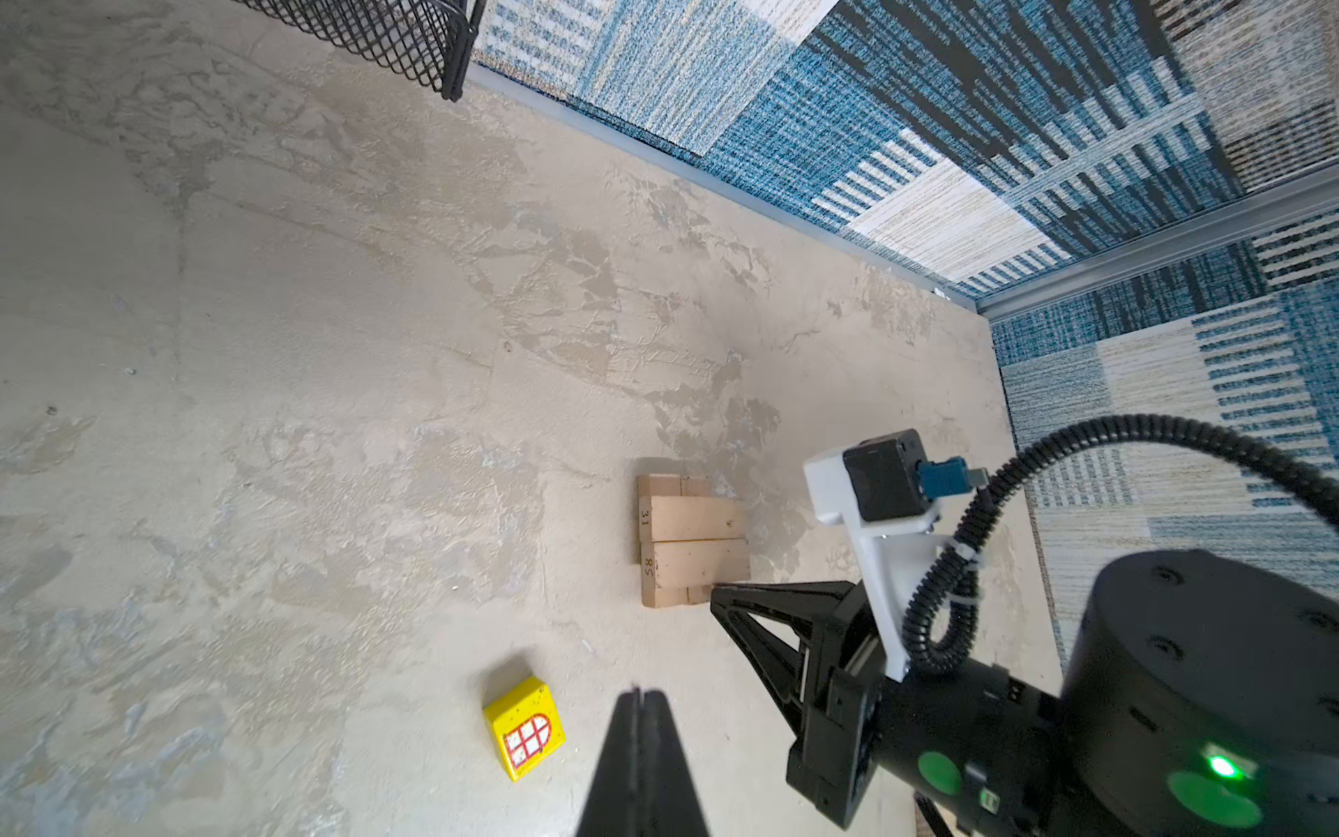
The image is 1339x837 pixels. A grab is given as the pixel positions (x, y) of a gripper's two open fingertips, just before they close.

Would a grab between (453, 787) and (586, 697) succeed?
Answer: Yes

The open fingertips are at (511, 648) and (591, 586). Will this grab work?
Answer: No

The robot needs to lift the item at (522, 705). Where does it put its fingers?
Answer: [[469, 760], [563, 687]]

